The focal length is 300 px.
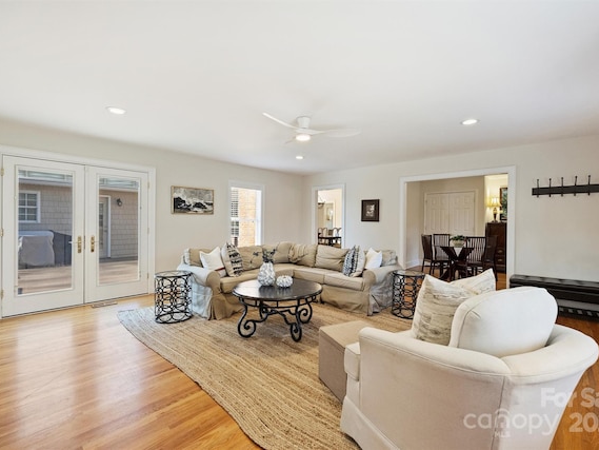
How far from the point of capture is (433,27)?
1751 mm

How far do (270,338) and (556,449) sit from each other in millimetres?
2299

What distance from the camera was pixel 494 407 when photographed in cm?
102

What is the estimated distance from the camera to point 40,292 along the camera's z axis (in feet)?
13.5

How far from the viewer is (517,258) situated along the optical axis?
4.39 metres

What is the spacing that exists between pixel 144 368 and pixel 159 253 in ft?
9.40

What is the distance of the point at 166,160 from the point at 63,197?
1.53 m

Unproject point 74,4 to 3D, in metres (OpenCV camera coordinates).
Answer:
(-1.23, -1.20, 1.69)

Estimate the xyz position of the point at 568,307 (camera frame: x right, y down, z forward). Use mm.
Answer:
(3660, 1113, 3894)

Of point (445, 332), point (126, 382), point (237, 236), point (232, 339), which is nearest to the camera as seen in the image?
point (445, 332)

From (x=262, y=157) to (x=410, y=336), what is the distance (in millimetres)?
4485

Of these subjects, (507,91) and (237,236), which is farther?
(237,236)

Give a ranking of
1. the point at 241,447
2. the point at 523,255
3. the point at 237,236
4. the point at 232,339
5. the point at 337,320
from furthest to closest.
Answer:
the point at 237,236, the point at 523,255, the point at 337,320, the point at 232,339, the point at 241,447

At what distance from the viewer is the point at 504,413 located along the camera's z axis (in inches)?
39.9

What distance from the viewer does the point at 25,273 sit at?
4031mm

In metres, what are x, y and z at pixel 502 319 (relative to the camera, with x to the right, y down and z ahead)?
(0.80, 0.37, 1.15)

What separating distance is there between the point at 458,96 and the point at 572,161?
264 centimetres

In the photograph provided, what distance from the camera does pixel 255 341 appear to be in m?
3.03

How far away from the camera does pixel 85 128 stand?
12.8 ft

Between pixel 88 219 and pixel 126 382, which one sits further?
pixel 88 219

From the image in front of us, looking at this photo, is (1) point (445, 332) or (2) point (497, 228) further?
(2) point (497, 228)

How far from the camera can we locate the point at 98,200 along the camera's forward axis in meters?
4.51

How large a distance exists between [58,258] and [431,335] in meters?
4.80
